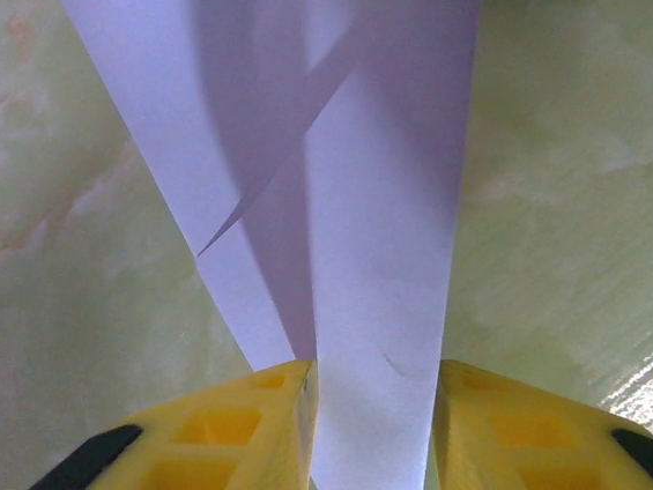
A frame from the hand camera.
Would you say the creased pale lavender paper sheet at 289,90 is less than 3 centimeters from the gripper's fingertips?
no
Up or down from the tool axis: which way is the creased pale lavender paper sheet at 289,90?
up
